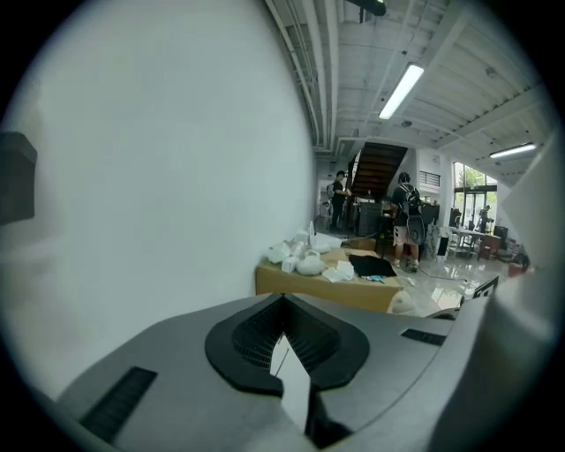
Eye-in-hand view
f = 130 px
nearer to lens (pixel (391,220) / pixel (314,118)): Pixel (314,118)
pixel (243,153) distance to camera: 58.2cm
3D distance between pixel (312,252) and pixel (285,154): 94.1cm
